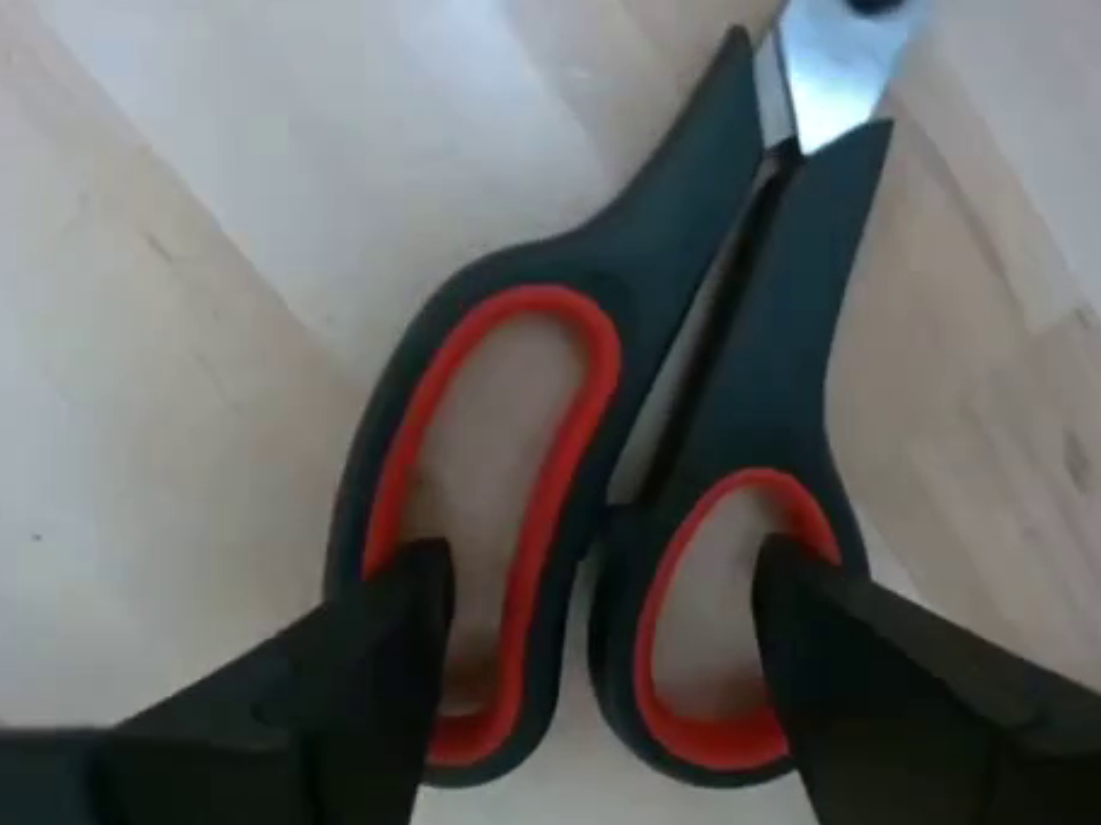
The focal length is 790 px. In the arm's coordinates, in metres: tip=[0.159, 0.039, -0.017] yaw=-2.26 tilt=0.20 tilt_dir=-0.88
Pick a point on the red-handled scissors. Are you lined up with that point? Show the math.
Red-handled scissors: pixel (594, 557)
Spot straight below the gripper: (603, 573)
Error right in the image ≈ -0.002 m
Error up in the image ≈ 0.004 m
Image right, in the arm's axes = (cos(yaw), sin(yaw)) = (cos(-2.26), sin(-2.26)) = (-0.636, -0.772)
Image up, in the arm's axes = (-sin(yaw), cos(yaw)) = (0.772, -0.636)
Move = error right · image right + error up · image up = -0.002 · (-0.636, -0.772) + 0.004 · (0.772, -0.636) = (0.004, -0.001) m
New position = tip + move = (0.159, 0.039) + (0.004, -0.001) = (0.163, 0.038) m
Length of the move = √(0.004² + (-0.001)²) = 0.004 m
Lined up (within 0.02 m)? 0.004 < 0.02, so yes
